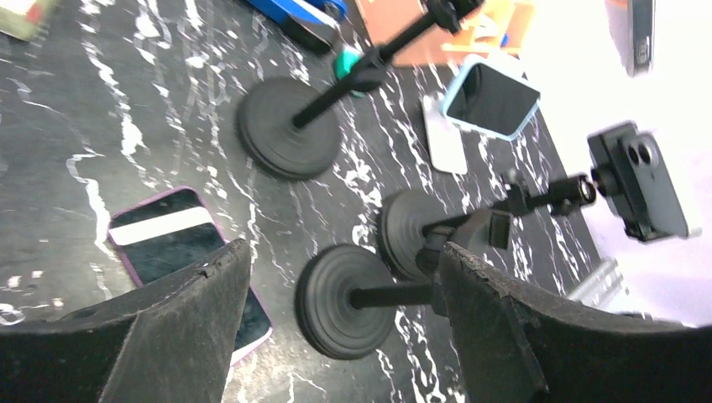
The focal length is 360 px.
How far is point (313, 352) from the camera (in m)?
0.334
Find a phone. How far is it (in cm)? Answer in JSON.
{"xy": [490, 102], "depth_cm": 44.3}
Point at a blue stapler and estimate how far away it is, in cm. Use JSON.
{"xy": [307, 20], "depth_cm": 40.1}
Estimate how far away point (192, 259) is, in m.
0.291
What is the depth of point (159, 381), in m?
0.079
